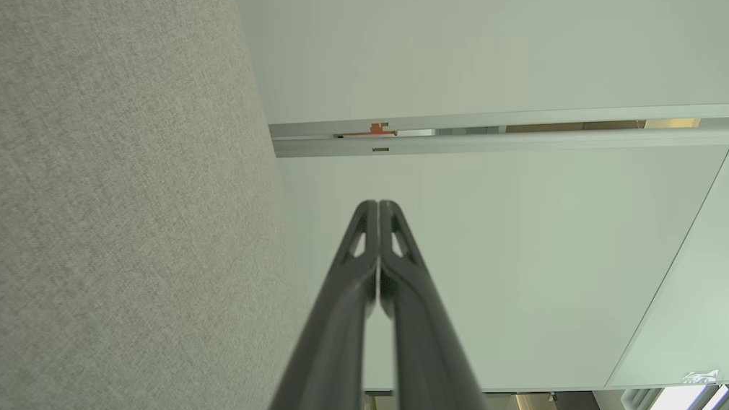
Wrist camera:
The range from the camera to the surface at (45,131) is 145 millimeters.
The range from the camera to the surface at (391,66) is 659 millimeters.
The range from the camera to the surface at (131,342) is 192 millimeters.
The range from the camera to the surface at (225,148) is 296 millimeters.
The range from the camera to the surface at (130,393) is 192 millimeters.
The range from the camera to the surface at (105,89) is 175 millimeters.
